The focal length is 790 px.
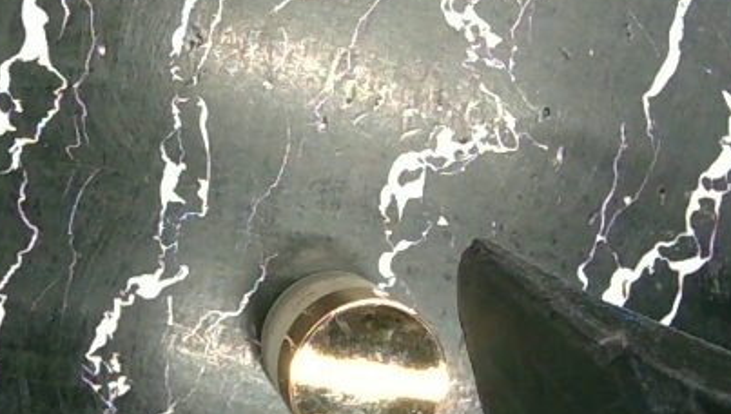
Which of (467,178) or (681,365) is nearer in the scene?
(681,365)

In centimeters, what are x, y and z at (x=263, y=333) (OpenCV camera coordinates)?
(-3.9, 4.8, 29.9)

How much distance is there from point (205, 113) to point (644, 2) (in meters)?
0.189

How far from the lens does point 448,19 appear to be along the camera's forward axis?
31.3 centimetres

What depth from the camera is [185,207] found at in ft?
0.942

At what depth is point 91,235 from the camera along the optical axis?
277mm

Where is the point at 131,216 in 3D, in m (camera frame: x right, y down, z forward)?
(-0.086, 0.004, 0.281)

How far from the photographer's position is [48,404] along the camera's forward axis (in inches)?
10.97

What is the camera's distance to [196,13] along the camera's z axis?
28.0 centimetres

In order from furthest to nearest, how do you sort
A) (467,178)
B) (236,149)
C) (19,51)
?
(467,178), (236,149), (19,51)

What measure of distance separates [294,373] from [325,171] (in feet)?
0.266

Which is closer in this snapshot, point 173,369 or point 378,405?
point 378,405

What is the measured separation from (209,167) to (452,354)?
0.411ft

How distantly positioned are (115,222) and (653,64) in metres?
0.230

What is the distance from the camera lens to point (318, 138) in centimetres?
30.1

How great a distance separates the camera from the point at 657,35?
34.4 cm

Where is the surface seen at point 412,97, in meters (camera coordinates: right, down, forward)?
(0.017, -0.043, 0.312)

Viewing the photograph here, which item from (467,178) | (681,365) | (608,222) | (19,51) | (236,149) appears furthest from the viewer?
(608,222)

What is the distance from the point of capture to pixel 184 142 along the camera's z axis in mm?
284

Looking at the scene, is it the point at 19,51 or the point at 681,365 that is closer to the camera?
the point at 681,365

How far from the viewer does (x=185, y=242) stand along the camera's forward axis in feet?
0.947

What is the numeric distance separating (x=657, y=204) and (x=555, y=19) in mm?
90

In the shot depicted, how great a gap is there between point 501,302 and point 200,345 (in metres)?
0.188
